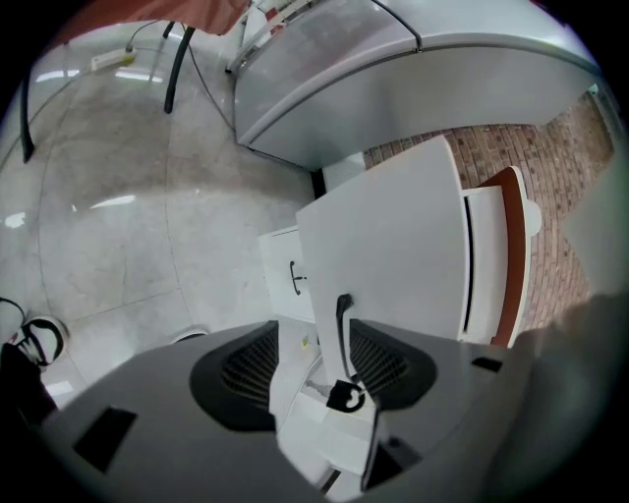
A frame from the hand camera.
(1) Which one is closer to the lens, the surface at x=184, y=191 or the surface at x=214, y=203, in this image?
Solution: Going with the surface at x=184, y=191.
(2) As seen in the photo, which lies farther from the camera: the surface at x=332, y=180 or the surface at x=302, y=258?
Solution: I think the surface at x=332, y=180.
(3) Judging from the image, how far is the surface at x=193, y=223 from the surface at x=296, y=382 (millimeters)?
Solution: About 812 mm apart.
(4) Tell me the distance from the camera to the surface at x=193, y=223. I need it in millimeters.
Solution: Looks like 366 mm.
